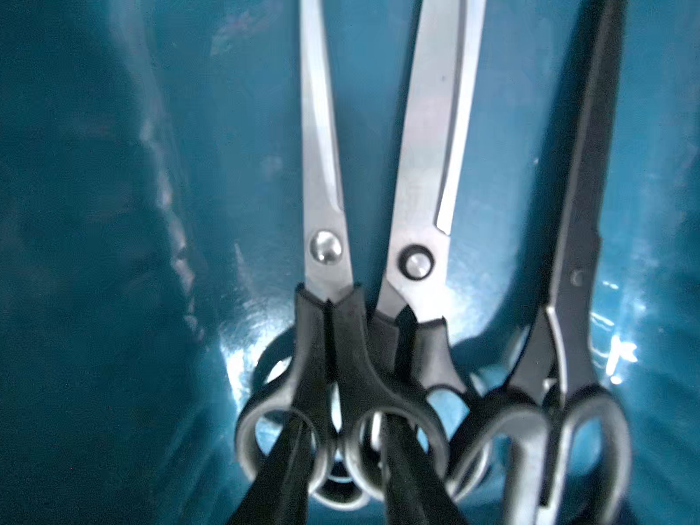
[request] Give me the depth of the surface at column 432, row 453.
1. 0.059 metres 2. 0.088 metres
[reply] 2. 0.088 metres
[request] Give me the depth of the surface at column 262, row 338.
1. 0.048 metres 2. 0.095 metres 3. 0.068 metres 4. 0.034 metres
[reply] 2. 0.095 metres
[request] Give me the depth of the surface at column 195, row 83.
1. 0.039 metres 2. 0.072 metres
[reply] 2. 0.072 metres
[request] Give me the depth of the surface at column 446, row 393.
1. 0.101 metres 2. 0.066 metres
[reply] 1. 0.101 metres
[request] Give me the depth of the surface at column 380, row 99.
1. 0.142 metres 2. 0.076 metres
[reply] 2. 0.076 metres
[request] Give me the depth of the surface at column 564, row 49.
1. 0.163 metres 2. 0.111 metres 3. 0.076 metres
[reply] 3. 0.076 metres
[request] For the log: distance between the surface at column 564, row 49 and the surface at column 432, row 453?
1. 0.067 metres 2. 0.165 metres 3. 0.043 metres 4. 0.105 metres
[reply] 4. 0.105 metres
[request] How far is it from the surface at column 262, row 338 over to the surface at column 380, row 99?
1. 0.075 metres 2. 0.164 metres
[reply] 1. 0.075 metres
